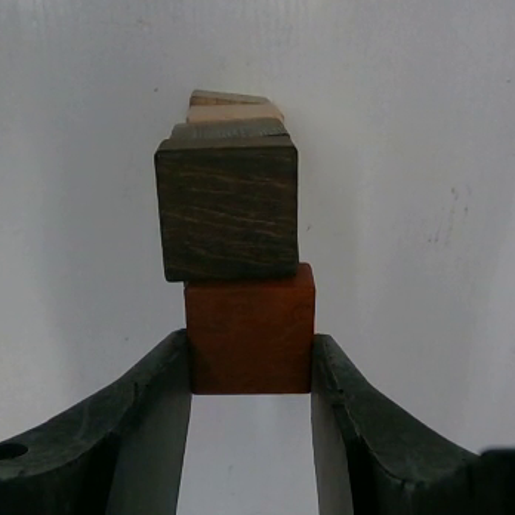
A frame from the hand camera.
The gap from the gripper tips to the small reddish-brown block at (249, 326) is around 1.5 cm.
